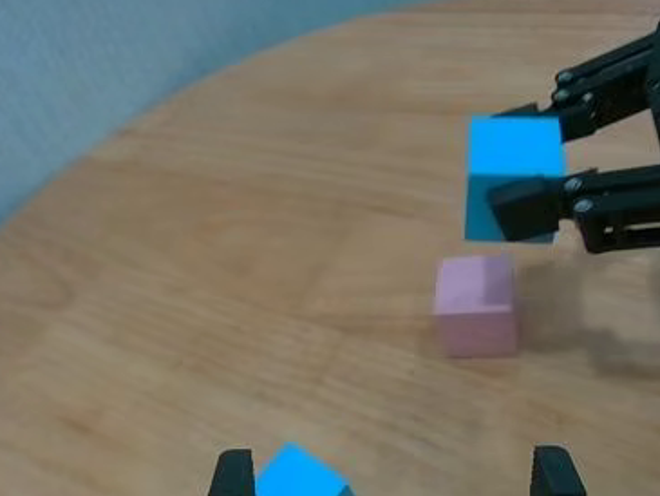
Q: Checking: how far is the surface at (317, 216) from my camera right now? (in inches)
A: 15.3 inches
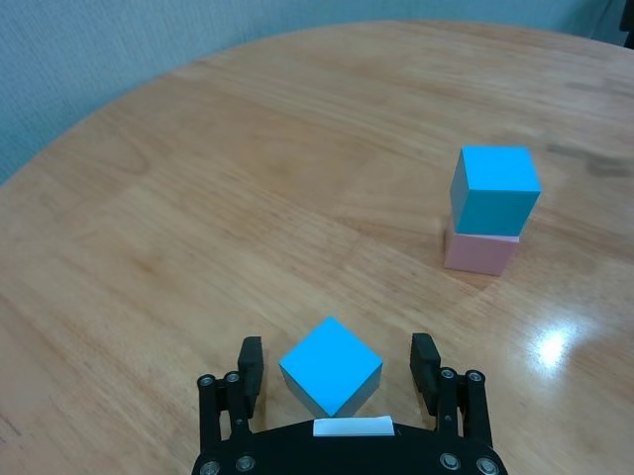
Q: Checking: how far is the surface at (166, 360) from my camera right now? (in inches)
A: 7.6 inches
